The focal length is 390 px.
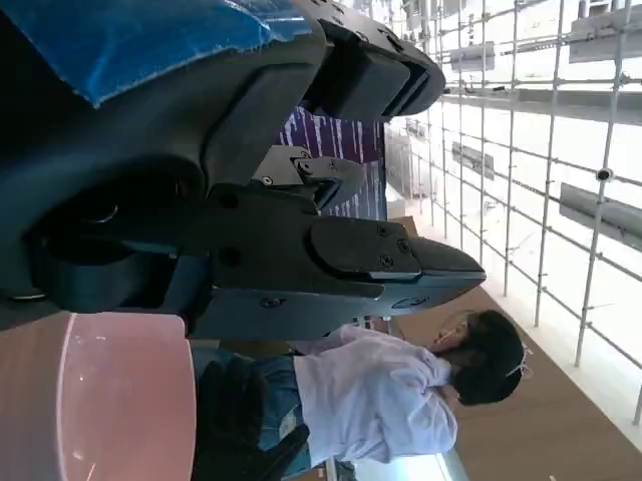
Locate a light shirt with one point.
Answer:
[387,397]

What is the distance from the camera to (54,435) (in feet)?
0.605

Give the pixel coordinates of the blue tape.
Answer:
(139, 40)

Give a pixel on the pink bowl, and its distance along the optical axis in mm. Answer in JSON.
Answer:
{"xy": [125, 397], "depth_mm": 351}

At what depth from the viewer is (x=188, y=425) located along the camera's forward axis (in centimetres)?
36.7

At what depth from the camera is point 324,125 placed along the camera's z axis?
124.8 centimetres

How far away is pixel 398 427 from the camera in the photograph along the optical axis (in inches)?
37.37

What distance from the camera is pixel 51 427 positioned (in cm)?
18.5
